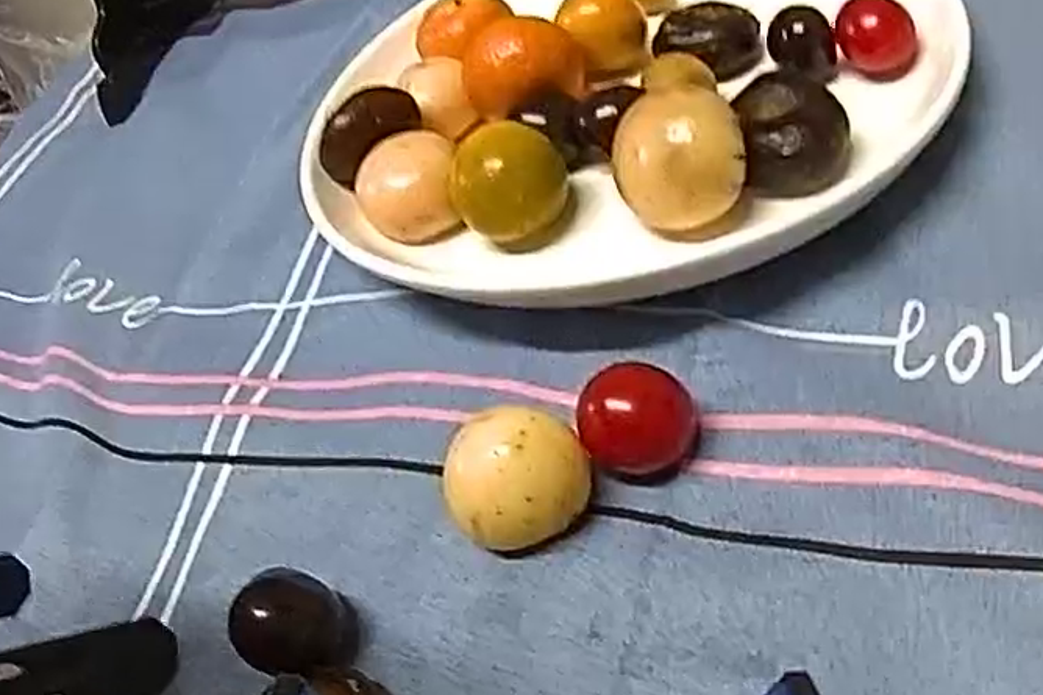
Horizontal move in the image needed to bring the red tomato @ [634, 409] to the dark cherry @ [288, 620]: left.
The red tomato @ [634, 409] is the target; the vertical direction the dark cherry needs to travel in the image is up.
